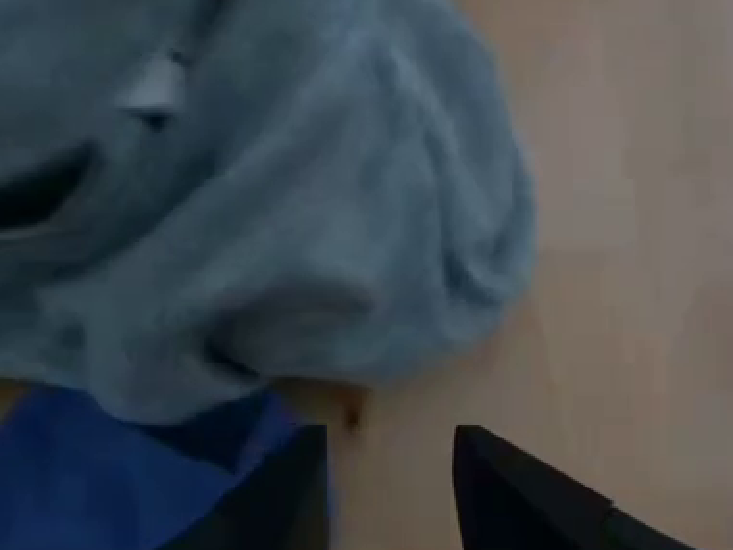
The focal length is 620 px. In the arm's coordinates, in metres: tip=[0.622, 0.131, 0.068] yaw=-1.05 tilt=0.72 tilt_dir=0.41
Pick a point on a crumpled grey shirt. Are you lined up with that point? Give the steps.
Crumpled grey shirt: pixel (193, 224)
Going straight down, the gripper lands at: (348, 491)
Error right in the image ≈ -0.036 m
Error up in the image ≈ 0.039 m
Image right, in the arm's axes = (cos(yaw), sin(yaw)) = (cos(-1.05), sin(-1.05)) = (0.498, -0.867)
Image up, in the arm's axes = (-sin(yaw), cos(yaw)) = (0.867, 0.498)
Move = error right × image right + error up × image up = -0.036 × (0.498, -0.867) + 0.039 × (0.867, 0.498) = (0.016, 0.051) m
New position = tip + move = (0.622, 0.131) + (0.016, 0.051) = (0.638, 0.182) m
Length of the move = √(0.016² + 0.051²) = 0.053 m
Lined up (within 0.02 m)? 0.053 ≥ 0.02, so no
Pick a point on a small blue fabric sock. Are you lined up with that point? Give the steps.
Small blue fabric sock: pixel (27, 504)
Going straight down, the gripper lands at: (348, 491)
Error right in the image ≈ -0.078 m
Error up in the image ≈ -0.006 m
Image right, in the arm's axes = (cos(yaw), sin(yaw)) = (cos(-1.05), sin(-1.05)) = (0.498, -0.867)
Image up, in the arm's axes = (-sin(yaw), cos(yaw)) = (0.867, 0.498)
Move = error right × image right + error up × image up = -0.078 × (0.498, -0.867) + (-0.006) × (0.867, 0.498) = (-0.044, 0.065) m
New position = tip + move = (0.622, 0.131) + (-0.044, 0.065) = (0.578, 0.196) m
Length of the move = √((-0.044)² + 0.065²) = 0.078 m
Lined up (within 0.02 m)? 0.078 ≥ 0.02, so no
